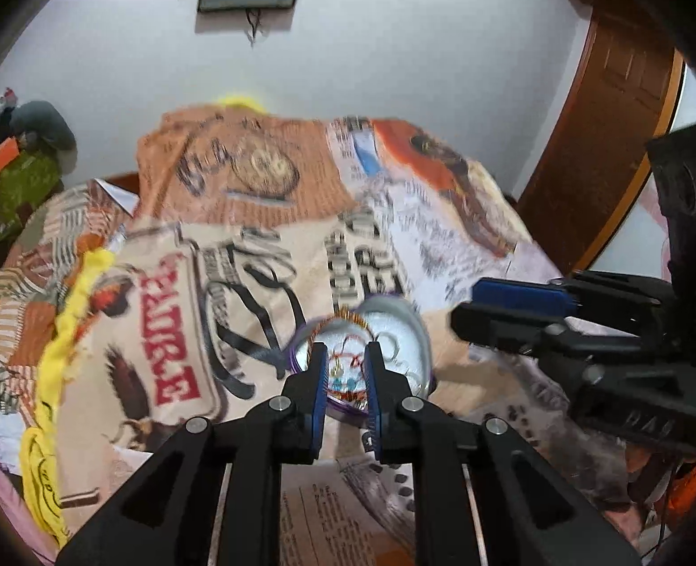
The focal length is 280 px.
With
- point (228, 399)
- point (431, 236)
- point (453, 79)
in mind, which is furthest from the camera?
point (453, 79)

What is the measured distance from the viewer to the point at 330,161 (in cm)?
54.2

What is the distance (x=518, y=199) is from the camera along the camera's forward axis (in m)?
1.857

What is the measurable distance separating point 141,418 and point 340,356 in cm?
15.6

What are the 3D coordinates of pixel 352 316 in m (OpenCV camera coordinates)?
(0.003, 0.024, 0.196)

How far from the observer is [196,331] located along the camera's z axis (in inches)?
7.26

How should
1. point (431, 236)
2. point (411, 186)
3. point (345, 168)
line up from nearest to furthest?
point (431, 236) < point (411, 186) < point (345, 168)

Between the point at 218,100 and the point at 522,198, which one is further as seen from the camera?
the point at 522,198

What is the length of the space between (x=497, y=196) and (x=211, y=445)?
0.700 m

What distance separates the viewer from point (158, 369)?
156 mm

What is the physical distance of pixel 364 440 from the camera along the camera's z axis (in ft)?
0.556

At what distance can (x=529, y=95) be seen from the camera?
48.43 inches

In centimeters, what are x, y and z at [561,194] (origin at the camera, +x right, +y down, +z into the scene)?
(152.9, -63.3, 145.2)

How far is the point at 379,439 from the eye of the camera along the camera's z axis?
0.235 ft

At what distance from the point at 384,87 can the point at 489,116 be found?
0.756 m

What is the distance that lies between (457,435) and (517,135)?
2162 millimetres

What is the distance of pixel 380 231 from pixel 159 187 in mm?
324

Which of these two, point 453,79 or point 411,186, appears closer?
point 411,186

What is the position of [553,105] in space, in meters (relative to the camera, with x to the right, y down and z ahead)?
(1.539, -1.328, 1.287)

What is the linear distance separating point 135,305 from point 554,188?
2.253 metres

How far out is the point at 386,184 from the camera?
412 mm

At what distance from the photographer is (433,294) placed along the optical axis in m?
0.264
